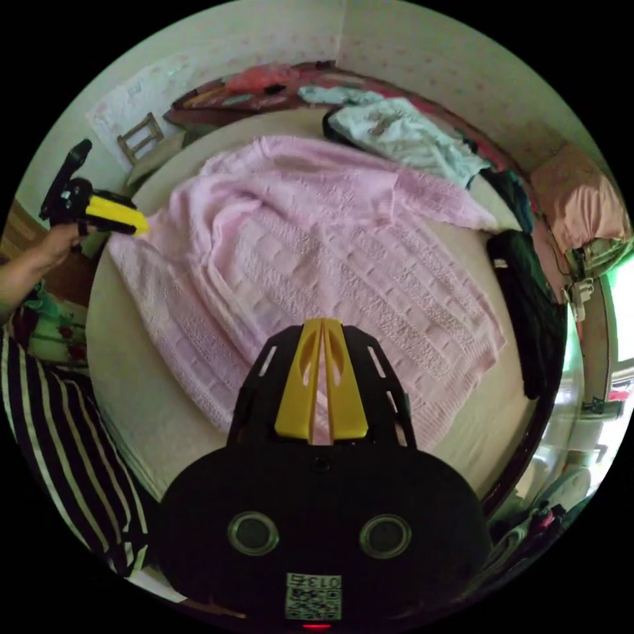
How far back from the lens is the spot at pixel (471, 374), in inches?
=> 6.8 in
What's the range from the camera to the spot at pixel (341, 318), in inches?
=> 7.0 in
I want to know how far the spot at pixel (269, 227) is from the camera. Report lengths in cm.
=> 19.4 cm
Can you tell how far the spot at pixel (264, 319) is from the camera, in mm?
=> 174 mm
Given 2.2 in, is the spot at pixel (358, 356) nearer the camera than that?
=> no
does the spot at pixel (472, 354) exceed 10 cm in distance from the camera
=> yes
